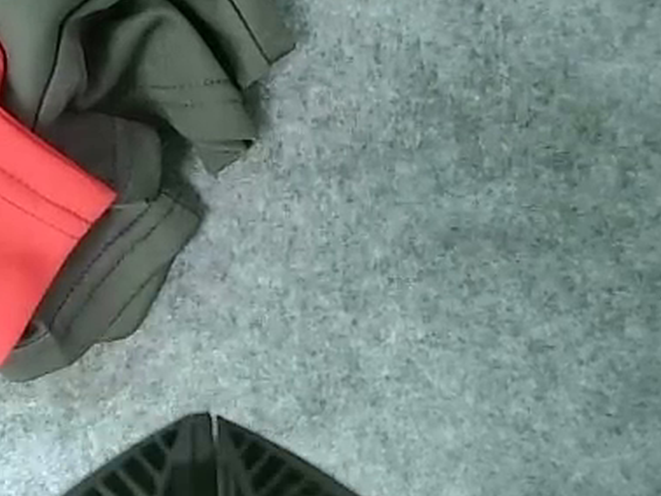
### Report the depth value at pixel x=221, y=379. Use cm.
23.6

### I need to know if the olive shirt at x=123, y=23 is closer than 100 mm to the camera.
Nope.

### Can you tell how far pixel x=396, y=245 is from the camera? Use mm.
236

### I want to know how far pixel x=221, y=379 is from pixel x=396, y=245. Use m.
0.066

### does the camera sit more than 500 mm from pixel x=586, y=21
Nope.

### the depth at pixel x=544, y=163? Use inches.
9.3

